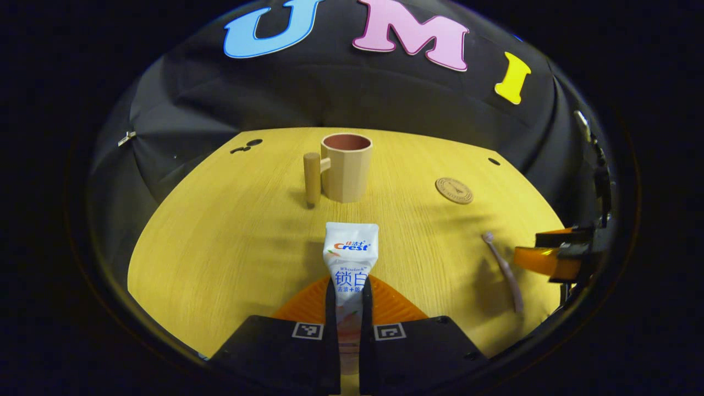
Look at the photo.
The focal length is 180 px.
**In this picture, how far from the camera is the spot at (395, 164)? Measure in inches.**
That's 15 inches.

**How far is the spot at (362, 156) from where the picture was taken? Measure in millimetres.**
That's 233 millimetres.

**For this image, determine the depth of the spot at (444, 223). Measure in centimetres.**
Roughly 26 centimetres from the viewpoint.

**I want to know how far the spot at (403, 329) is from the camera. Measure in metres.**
Depth: 0.06 metres.

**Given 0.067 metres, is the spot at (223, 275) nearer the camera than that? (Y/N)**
N.

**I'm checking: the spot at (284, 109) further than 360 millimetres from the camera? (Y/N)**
Y.

